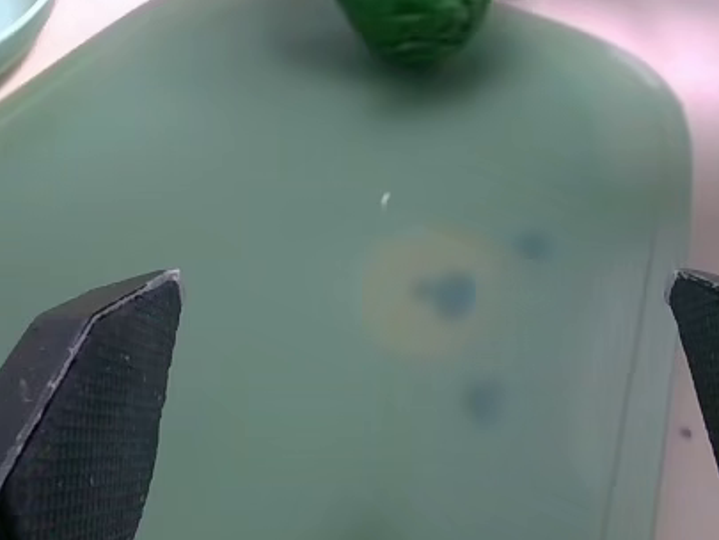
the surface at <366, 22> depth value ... 23 centimetres
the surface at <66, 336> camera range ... 7 centimetres
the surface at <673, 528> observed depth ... 14 centimetres
